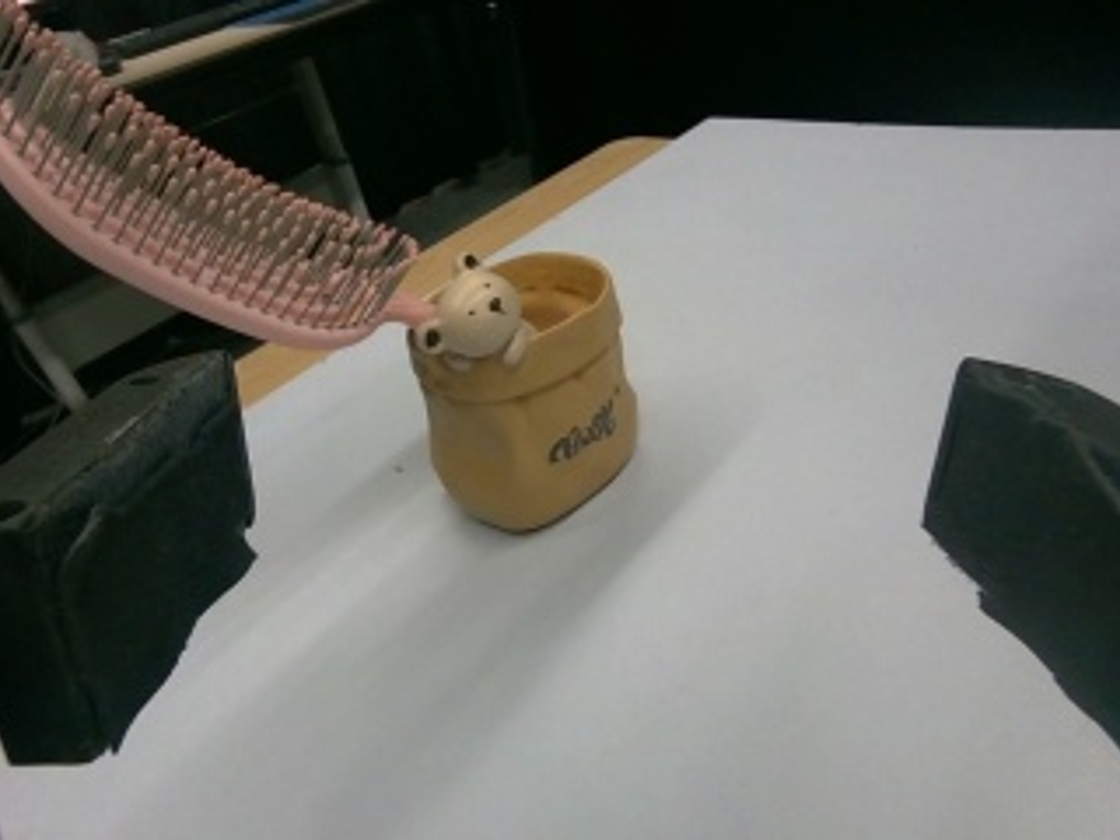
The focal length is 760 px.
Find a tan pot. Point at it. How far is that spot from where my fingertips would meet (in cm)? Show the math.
Where the fingertips would meet: at (603, 433), depth: about 11.2 cm
Tan pot: at (537, 418), depth: about 26.1 cm
Ahead = object depth - fingertip depth = 26.1 - 11.2 = 14.9 cm
Right of the fingertips: about -0.9 cm
Down from the fingertips: about -0.3 cm
Total distance = sqrt(ahead^2 + right^2 + down^2) = sqrt(14.9^2 + (-0.9)^2 + (-0.3)^2) = 14.9 cm
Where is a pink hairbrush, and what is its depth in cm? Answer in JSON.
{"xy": [173, 211], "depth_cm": 19.4}
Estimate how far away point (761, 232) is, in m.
0.449
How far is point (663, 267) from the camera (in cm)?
44.1
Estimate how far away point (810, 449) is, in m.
0.294
